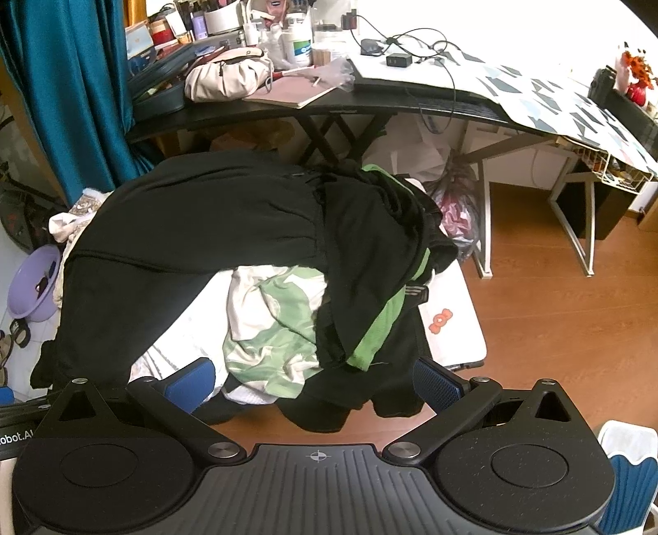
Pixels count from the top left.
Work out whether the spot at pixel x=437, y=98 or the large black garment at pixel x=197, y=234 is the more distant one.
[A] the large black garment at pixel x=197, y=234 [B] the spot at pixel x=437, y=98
[B]
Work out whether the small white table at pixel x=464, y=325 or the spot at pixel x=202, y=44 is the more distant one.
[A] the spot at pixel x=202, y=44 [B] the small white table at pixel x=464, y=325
[A]
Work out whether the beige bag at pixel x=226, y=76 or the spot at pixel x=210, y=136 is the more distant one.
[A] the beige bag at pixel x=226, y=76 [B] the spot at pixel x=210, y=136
[B]
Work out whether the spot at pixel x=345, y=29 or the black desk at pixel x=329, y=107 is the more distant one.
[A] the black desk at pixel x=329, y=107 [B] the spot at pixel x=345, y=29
[B]
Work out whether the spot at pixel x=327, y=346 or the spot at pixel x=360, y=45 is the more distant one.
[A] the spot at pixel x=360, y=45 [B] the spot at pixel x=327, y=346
[A]
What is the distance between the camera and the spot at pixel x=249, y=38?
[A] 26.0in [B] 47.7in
[A]
